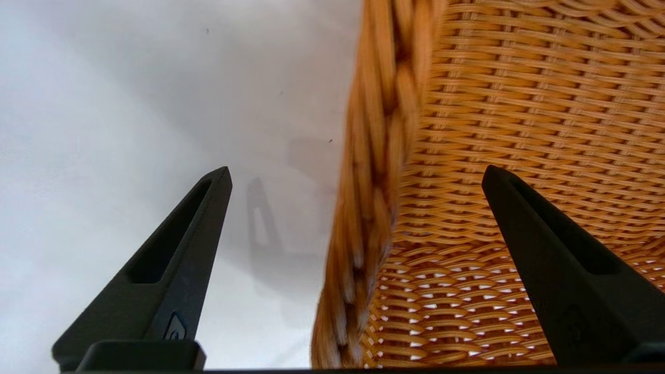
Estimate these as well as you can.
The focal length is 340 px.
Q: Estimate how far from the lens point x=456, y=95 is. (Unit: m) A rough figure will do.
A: 0.16 m
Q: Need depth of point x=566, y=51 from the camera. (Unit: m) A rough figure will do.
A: 0.15 m
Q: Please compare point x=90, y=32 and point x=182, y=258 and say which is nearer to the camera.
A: point x=182, y=258
